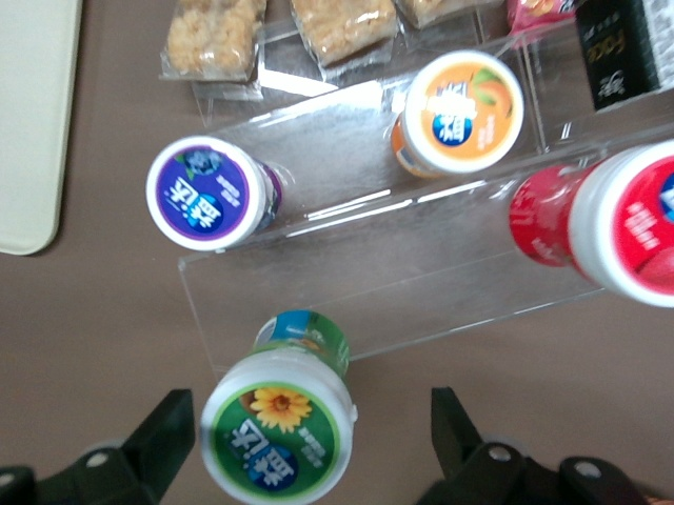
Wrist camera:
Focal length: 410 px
### You're trying to reach the orange-lidded bottle near (461, 113). Move left or right?
Right

### purple-lidded bottle visible? (yes/no)
Yes

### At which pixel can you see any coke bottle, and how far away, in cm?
I don't see any coke bottle in this image.

### Locate the green gum and estimate the distance from the camera (cm).
(279, 427), 14 cm

### How far from the tips of my gripper is the red-lidded bottle near (620, 221)? A rough figure will do.
Around 12 cm

